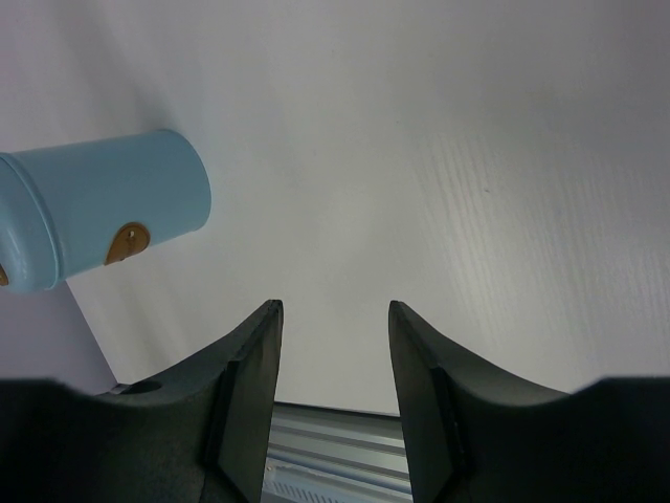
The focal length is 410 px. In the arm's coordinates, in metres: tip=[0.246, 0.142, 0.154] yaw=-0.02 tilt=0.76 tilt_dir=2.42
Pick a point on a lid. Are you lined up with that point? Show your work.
Lid: at (28, 252)
Going straight down, the gripper lands at: (470, 213)
Error right in the picture ≈ -0.246 m
Error up in the picture ≈ -0.028 m
Picture right, in the arm's axes = (cos(yaw), sin(yaw)) = (cos(-0.02), sin(-0.02)) = (1.000, -0.020)
Picture up, in the arm's axes = (-sin(yaw), cos(yaw)) = (0.020, 1.000)
Move = error right × picture right + error up × picture up = -0.246 × (1.000, -0.020) + (-0.028) × (0.020, 1.000) = (-0.247, -0.023) m
Target = tip + move = (0.246, 0.142) + (-0.247, -0.023) = (-0.001, 0.119) m
Length of the move = √((-0.247)² + (-0.023)²) = 0.248 m
Lined up (within 0.02 m)? 0.248 ≥ 0.02, so no
